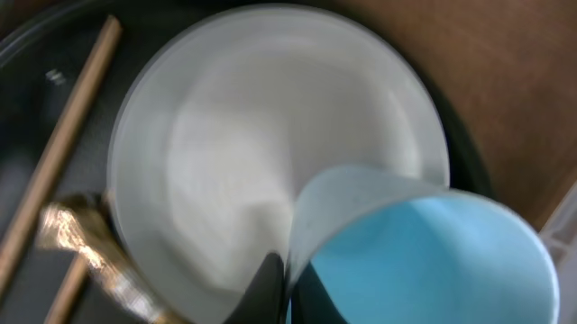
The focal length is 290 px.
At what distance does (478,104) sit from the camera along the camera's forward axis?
0.176 meters

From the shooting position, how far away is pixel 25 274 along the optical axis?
19.5 centimetres

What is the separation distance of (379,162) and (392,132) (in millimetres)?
19

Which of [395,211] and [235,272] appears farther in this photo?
[235,272]

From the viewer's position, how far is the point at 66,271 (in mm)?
192

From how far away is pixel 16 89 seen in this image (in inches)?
7.56

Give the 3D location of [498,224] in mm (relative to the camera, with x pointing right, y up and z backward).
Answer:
(70, -21, -96)

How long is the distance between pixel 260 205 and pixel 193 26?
121 mm

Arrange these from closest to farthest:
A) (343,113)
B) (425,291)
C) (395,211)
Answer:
(425,291) < (395,211) < (343,113)

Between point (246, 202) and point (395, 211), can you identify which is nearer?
point (395, 211)

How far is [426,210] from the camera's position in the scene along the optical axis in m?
0.133

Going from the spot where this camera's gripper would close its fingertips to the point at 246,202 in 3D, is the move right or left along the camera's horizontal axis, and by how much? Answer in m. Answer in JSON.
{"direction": "left", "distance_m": 0.024}

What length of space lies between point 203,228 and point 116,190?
5.5cm

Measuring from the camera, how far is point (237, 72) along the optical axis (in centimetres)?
18.0

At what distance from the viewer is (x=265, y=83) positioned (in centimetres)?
17.9

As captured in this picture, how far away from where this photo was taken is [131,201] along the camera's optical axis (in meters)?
0.176

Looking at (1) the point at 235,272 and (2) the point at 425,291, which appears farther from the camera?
(1) the point at 235,272

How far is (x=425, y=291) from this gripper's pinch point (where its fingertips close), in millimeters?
64

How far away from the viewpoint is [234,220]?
0.598 feet

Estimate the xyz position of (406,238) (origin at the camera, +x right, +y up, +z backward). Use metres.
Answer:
(0.060, -0.038, -0.145)

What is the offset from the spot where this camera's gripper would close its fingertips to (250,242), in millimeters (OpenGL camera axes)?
(-22, -16, -87)

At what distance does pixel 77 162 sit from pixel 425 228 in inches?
8.38

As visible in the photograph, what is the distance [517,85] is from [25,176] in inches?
12.61

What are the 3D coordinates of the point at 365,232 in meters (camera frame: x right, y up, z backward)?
(0.044, -0.039, -0.160)

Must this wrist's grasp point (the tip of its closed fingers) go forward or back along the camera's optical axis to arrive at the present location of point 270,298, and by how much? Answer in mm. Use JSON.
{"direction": "back", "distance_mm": 31}

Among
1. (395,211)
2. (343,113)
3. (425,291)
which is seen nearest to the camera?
(425,291)

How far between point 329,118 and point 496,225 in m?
0.103
